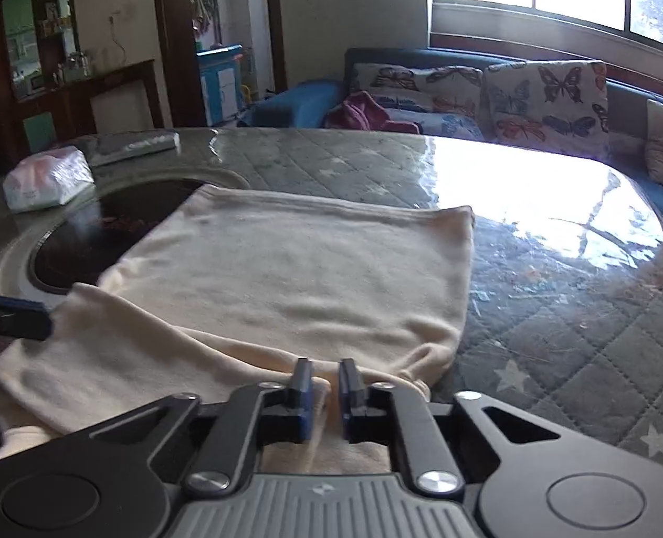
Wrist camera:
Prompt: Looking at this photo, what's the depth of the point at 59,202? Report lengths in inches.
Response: That's 16.9 inches.

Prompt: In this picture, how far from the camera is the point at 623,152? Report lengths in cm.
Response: The depth is 144.3 centimetres.

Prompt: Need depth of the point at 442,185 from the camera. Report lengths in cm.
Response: Roughly 40.9 centimetres from the viewpoint.

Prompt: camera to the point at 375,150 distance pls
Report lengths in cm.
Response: The point at 375,150 sits about 50.6 centimetres away.

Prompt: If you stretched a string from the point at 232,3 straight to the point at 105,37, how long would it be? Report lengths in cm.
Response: Looks like 196.6 centimetres.

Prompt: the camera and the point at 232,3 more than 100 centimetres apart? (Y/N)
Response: Y

